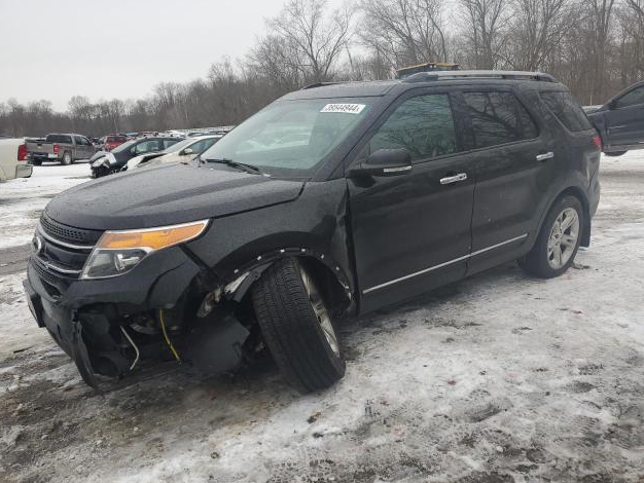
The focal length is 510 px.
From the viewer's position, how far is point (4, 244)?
724cm

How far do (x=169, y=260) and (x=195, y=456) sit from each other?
3.03ft

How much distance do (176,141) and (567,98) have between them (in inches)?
548

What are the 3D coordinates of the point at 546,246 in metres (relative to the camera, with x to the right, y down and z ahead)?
(1.94, 0.04, 4.36)

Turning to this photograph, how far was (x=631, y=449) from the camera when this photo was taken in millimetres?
2268

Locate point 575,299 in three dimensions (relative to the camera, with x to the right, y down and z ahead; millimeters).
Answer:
(2020, 463, 4021)

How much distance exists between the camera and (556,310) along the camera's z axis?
381 centimetres

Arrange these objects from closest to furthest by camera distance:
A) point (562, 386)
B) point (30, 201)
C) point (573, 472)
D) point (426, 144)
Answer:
point (573, 472) → point (562, 386) → point (426, 144) → point (30, 201)

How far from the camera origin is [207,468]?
2.27 meters

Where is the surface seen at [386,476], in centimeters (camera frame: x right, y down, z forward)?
(28, 101, 218)

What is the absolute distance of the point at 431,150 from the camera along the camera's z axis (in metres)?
3.41

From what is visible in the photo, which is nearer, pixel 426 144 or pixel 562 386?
pixel 562 386

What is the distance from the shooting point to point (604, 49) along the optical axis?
109 ft

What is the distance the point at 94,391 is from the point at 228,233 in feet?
4.53

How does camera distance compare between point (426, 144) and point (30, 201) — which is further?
point (30, 201)

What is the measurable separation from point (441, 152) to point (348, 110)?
2.32 feet

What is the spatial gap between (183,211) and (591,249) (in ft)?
15.2

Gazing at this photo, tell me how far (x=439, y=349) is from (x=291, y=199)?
4.58 ft

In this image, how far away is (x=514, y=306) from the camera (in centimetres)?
393

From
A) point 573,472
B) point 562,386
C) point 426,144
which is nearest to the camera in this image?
point 573,472

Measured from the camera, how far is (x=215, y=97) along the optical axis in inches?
2907

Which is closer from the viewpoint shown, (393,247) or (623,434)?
(623,434)

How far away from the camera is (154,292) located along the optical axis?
91.7 inches
